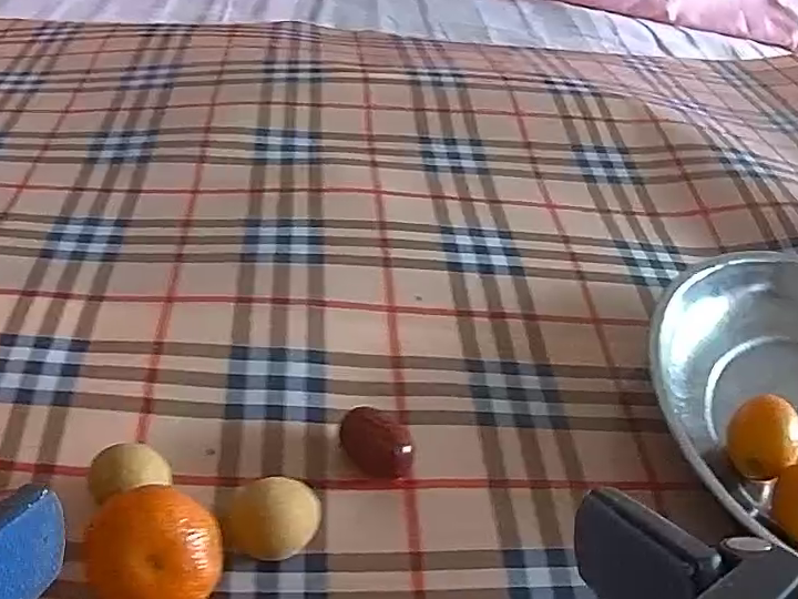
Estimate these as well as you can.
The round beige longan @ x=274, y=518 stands 0.8 inches high.
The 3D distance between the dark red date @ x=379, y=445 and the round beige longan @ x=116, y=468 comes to 3.6 inches.
